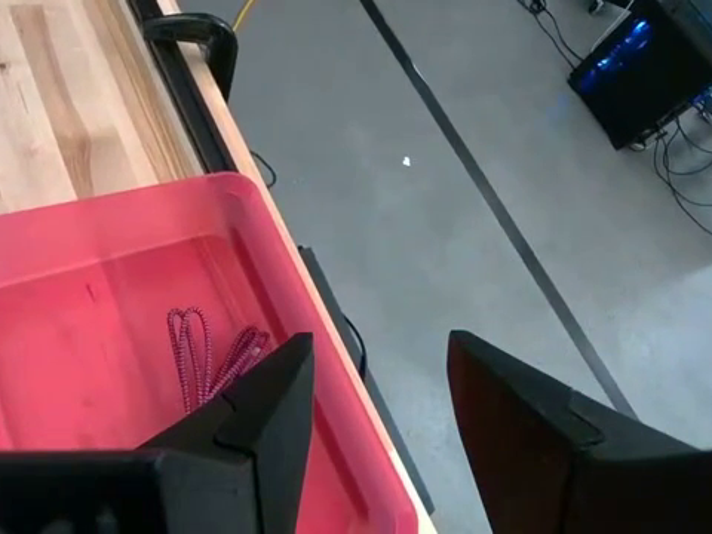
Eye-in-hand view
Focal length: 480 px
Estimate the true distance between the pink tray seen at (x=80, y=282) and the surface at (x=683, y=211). They're about 2.73 m apart.
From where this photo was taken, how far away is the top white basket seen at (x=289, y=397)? I don't see the top white basket anywhere in the frame.
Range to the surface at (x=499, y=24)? Somewhere near 2.49 m.
